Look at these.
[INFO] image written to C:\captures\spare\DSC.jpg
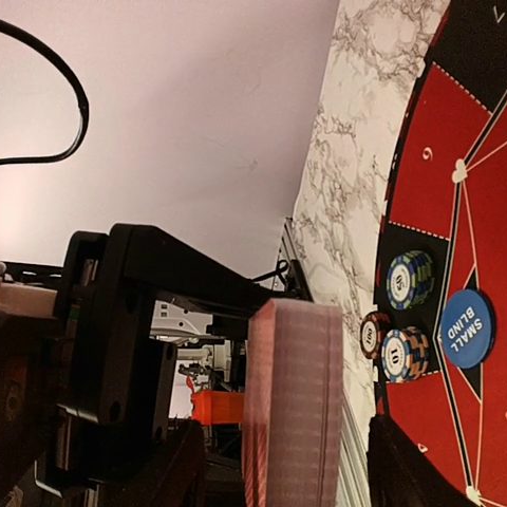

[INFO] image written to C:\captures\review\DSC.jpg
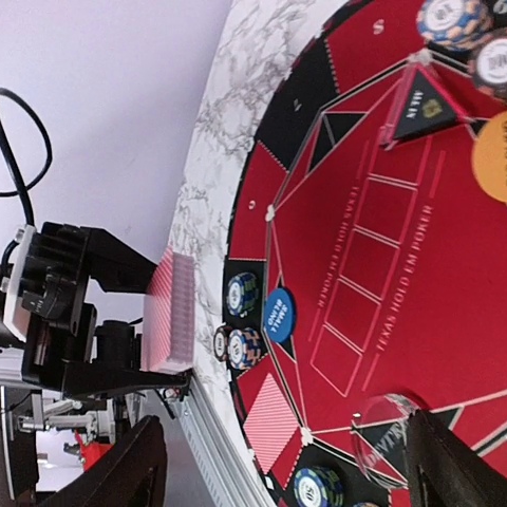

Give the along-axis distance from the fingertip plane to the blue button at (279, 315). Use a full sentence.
Moving straight along its axis, the tool tip reaches the level of the blue button at (279, 315) after 0.198 m.
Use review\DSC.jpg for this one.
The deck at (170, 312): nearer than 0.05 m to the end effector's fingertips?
No.
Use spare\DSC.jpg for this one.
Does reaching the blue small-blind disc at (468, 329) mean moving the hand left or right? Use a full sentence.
To line up with the blue small-blind disc at (468, 329), the gripper must shift right.
